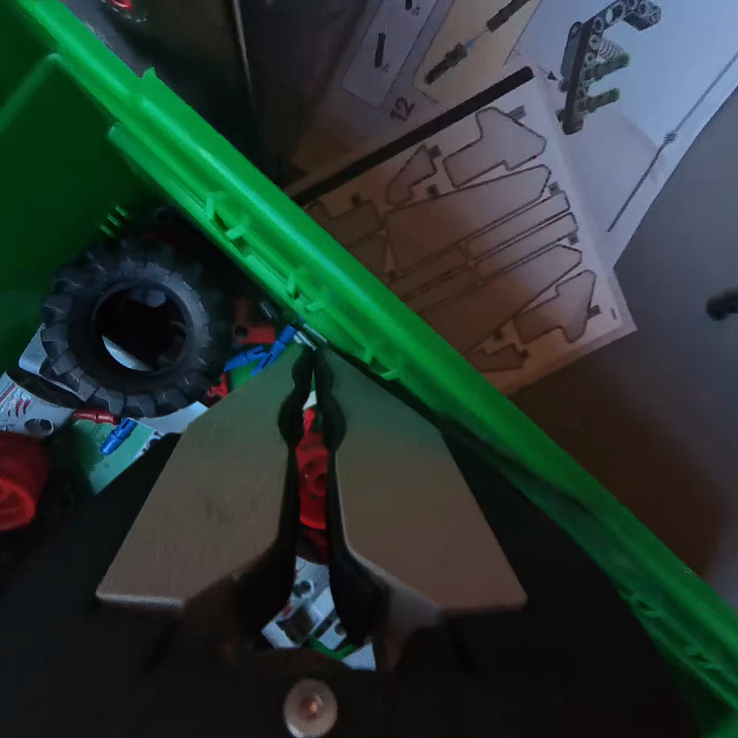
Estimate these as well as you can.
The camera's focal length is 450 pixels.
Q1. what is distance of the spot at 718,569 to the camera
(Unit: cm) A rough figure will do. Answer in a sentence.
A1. From where the picture was taken, the spot at 718,569 is about 22 cm away.

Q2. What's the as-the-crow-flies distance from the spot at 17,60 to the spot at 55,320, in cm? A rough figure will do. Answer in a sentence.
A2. The distance of the spot at 17,60 from the spot at 55,320 is about 7 cm.

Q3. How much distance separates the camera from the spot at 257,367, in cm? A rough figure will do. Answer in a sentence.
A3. In camera coordinates, the spot at 257,367 has a depth of 16 cm.

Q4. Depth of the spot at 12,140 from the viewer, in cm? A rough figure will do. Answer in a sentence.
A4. The camera is separated from the spot at 12,140 by 9 cm.

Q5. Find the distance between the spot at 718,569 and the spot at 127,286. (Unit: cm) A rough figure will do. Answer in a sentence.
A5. distance from the spot at 718,569 to the spot at 127,286 is roughly 27 cm

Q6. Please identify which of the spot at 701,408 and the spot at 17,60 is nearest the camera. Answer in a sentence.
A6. From the camera's viewpoint, the closer of the spot at 701,408 and the spot at 17,60 is the spot at 17,60.

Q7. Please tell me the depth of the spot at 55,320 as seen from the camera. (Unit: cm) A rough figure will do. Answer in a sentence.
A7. The photo places the spot at 55,320 at a depth of 13 cm.

